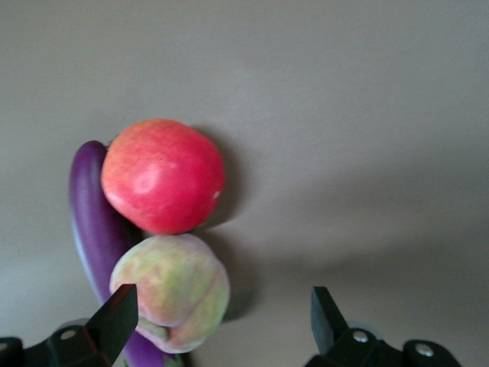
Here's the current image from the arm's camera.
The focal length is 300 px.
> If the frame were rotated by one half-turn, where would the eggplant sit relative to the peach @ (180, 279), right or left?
right
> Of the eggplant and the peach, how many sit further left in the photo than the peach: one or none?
one
